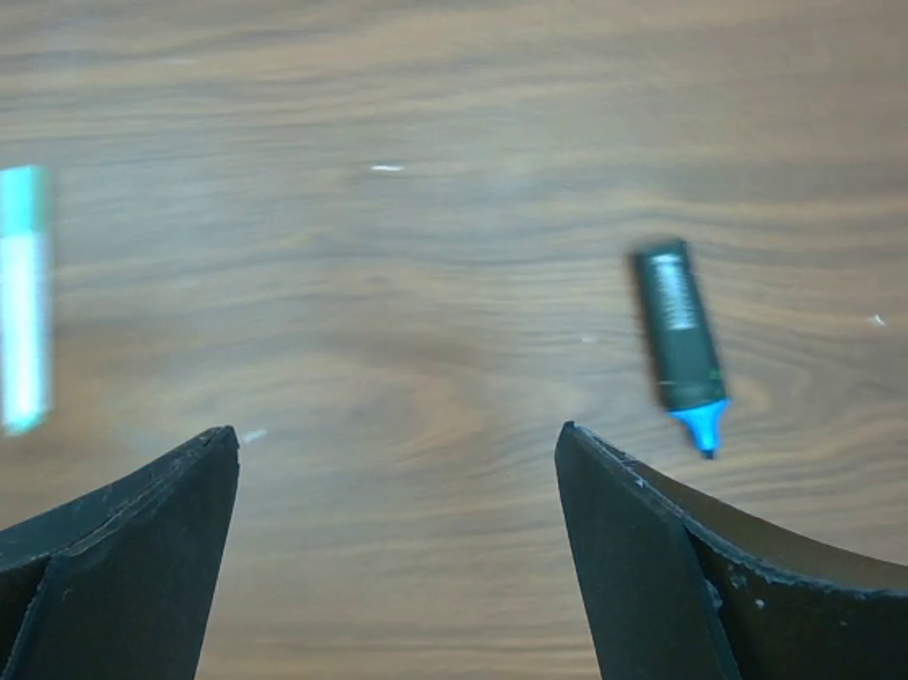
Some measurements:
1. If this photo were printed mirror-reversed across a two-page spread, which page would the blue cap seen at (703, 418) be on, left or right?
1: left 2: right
1: left
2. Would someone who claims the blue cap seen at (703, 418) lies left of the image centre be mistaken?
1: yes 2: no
1: yes
